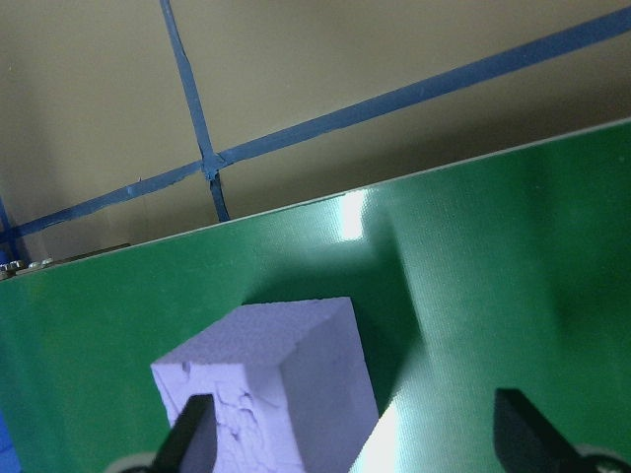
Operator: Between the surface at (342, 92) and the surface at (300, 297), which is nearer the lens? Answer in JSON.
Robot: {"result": "surface at (300, 297)"}
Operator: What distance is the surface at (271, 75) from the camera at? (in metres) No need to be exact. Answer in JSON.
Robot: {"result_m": 0.27}
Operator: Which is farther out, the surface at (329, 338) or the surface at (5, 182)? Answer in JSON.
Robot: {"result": "surface at (5, 182)"}
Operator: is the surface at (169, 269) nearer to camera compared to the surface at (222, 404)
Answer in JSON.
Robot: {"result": false}
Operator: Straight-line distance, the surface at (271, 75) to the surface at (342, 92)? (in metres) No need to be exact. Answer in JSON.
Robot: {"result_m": 0.05}
